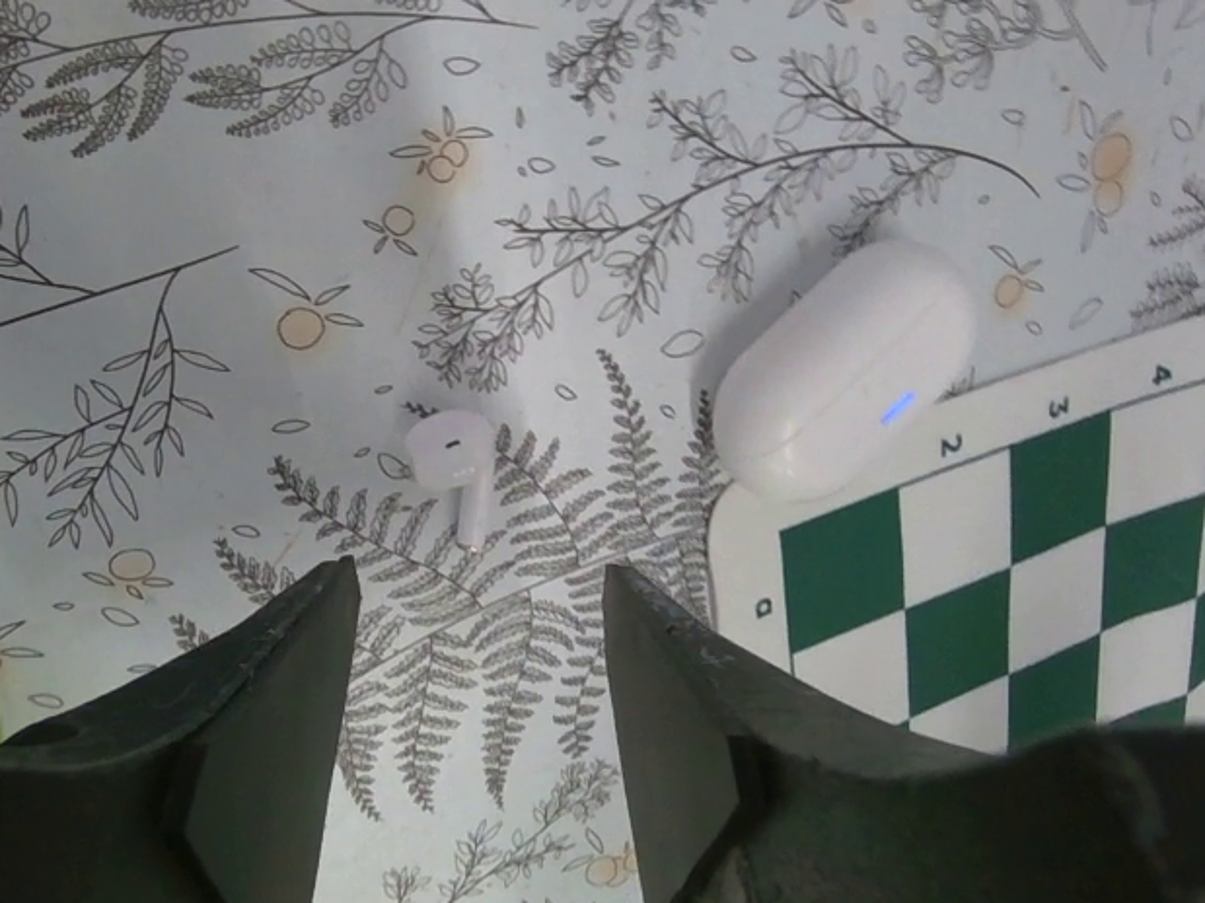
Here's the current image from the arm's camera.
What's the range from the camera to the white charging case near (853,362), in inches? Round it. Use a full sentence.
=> The camera sees the white charging case near (853,362) at a depth of 7 inches.
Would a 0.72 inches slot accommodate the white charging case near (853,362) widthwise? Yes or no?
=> no
